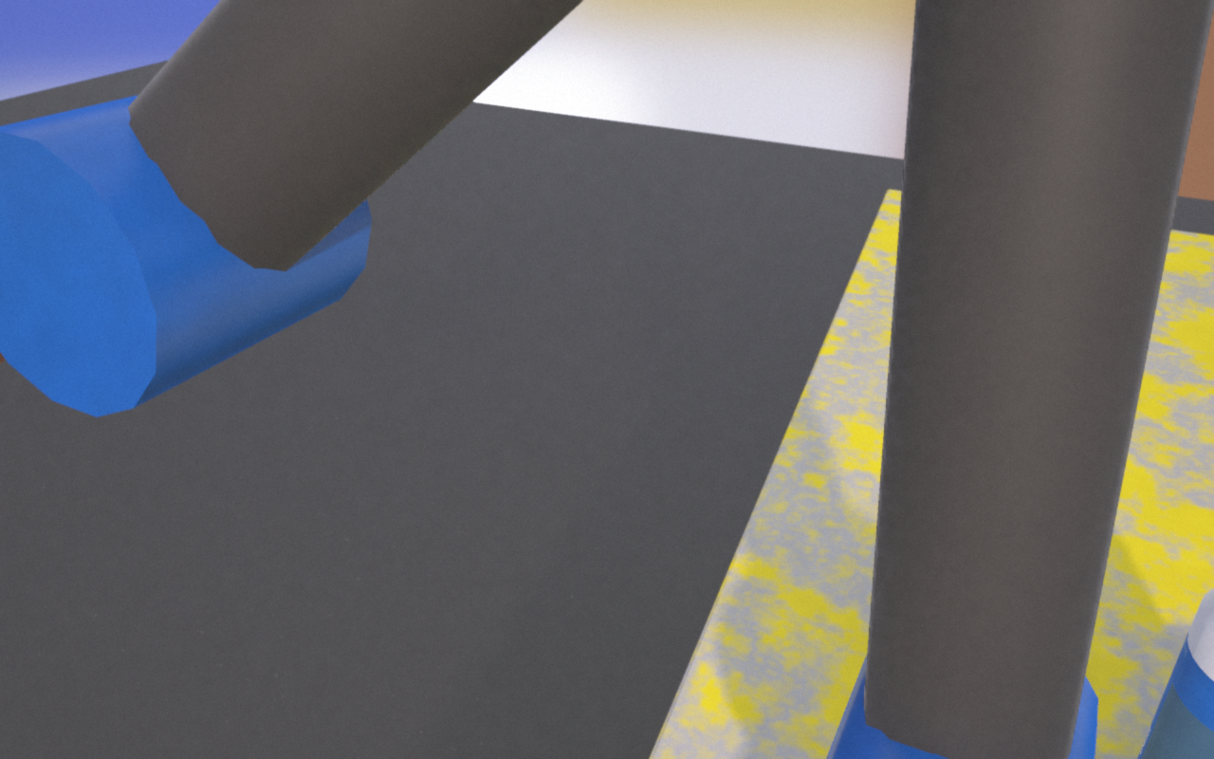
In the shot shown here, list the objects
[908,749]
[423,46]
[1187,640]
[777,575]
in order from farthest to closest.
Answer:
1. [777,575]
2. [1187,640]
3. [908,749]
4. [423,46]

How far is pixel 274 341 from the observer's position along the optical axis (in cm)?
267.2

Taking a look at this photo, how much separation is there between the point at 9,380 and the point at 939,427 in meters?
2.65

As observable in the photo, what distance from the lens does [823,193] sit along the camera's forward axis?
13.152 feet

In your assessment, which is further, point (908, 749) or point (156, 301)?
point (908, 749)

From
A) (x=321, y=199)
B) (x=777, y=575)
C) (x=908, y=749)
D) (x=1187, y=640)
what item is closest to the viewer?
(x=321, y=199)

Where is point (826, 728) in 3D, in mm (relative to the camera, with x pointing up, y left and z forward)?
(-154, -97, 453)

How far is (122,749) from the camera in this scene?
1490 millimetres

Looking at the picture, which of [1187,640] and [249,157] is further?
[1187,640]

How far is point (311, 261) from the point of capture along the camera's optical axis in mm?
282

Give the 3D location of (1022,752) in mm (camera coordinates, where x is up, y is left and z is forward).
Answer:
(-95, -106, 262)

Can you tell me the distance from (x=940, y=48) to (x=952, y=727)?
6.56 inches

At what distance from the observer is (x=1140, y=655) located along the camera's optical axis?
50.3 cm

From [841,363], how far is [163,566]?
59.15 inches

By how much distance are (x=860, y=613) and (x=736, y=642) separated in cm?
7.1

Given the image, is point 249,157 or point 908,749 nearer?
point 249,157

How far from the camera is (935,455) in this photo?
236mm

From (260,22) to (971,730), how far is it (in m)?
0.24

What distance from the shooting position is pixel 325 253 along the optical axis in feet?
0.94

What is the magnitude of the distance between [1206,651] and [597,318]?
8.349 ft

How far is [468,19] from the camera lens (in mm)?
216

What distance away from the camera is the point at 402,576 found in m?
1.86

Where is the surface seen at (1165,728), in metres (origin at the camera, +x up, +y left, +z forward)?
(-0.132, -0.212, 0.389)
